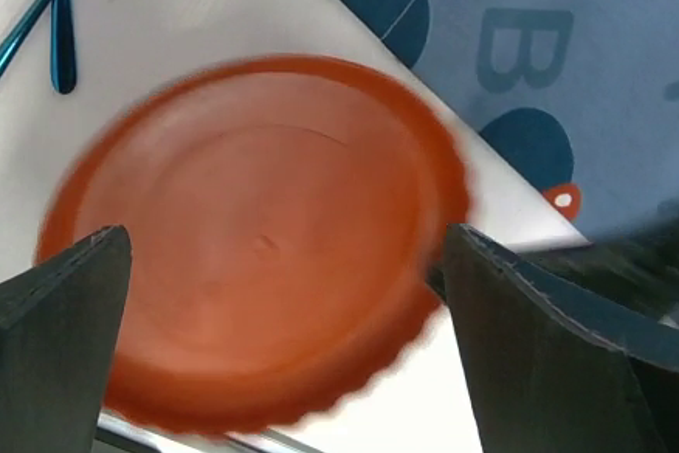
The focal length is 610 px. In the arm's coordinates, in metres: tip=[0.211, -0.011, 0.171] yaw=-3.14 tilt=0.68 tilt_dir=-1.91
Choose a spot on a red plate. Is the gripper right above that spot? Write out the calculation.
Red plate: pixel (284, 191)
Spot straight below the gripper: (204, 129)
Offset right in the picture ≈ 0.024 m
Offset up in the picture ≈ -0.017 m
Picture right, in the arm's axes = (cos(yaw), sin(yaw)) = (cos(-3.14), sin(-3.14)) = (-1.000, -0.002)
Picture up, in the arm's axes = (-sin(yaw), cos(yaw)) = (0.002, -1.000)
Move = offset right · picture right + offset up · picture up = 0.024 · (-1.000, -0.002) + (-0.017) · (0.002, -1.000) = (-0.024, 0.017) m
Target = tip + move = (0.211, -0.011) + (-0.024, 0.017) = (0.187, 0.006) m
Distance to move = √((-0.024)² + 0.017²) = 0.029 m
Lined up (within 0.02 m)? 0.029 ≥ 0.02, so no
